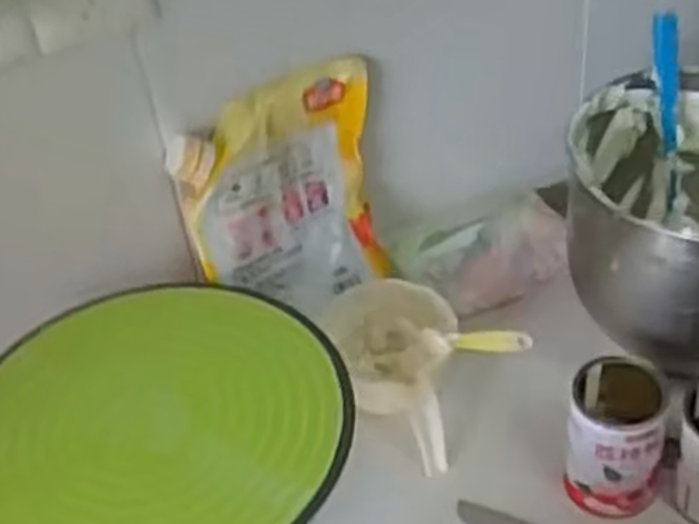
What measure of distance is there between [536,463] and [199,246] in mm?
331

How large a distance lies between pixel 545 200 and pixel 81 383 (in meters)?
0.49

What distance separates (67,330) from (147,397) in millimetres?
104

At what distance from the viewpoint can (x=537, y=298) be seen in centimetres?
100.7

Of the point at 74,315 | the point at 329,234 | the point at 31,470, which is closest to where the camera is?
the point at 31,470

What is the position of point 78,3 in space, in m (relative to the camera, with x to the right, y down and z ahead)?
(-0.189, -0.180, 0.790)

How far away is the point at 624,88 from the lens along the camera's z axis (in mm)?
901

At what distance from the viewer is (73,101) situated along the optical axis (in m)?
0.82

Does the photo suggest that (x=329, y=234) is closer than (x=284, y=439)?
No

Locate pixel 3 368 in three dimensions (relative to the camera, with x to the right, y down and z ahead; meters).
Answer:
(-0.261, 0.081, 0.842)

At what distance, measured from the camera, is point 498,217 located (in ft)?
3.31

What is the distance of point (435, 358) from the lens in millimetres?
892

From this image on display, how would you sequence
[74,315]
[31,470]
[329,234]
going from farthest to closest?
[329,234]
[74,315]
[31,470]

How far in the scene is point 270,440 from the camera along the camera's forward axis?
76.3 centimetres

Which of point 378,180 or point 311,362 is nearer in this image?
point 311,362

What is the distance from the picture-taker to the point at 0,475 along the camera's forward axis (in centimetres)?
76.2

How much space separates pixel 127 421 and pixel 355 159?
31.6 centimetres

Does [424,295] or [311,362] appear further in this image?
[424,295]

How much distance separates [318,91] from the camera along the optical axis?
0.91 m

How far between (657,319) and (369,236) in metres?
0.28

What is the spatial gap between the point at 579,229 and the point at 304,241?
242 millimetres

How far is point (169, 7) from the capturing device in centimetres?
82.7

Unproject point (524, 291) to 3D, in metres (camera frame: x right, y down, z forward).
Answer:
(0.162, 0.027, 1.001)
